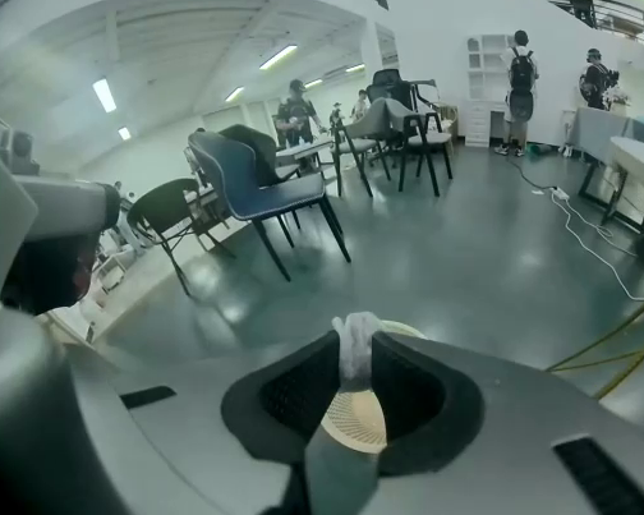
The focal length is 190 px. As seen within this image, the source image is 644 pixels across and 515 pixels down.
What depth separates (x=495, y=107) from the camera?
169.2cm

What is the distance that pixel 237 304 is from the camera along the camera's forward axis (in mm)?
1079

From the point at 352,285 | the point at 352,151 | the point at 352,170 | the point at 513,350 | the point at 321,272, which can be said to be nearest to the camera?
the point at 513,350

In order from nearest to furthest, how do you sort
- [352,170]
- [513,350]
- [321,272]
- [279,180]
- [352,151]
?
[513,350] → [321,272] → [279,180] → [352,151] → [352,170]

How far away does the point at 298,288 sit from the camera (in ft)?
3.424

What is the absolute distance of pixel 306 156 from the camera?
2.342 meters

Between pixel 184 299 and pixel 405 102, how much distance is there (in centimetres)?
300.2

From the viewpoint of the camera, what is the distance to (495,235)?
85.5cm

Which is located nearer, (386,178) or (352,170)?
(386,178)

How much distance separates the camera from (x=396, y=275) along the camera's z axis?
0.901 metres

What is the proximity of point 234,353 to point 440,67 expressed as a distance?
184.97 inches

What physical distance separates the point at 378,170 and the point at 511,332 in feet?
7.255

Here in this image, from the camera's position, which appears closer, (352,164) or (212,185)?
(212,185)

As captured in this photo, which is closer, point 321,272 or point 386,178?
point 321,272

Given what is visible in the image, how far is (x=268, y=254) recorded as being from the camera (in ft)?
4.510

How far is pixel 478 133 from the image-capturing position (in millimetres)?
2133

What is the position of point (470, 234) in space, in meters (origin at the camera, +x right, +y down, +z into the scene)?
(0.879, -0.121, 0.934)

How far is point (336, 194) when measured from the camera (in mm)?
1923

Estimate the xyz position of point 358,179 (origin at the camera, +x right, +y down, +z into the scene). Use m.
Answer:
(0.412, -0.914, 2.111)

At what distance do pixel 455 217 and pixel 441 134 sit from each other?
0.798 m

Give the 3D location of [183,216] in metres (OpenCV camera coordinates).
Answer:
(-0.918, -0.244, 1.144)

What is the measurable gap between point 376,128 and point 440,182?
81.9 cm

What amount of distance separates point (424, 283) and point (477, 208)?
83.0 cm
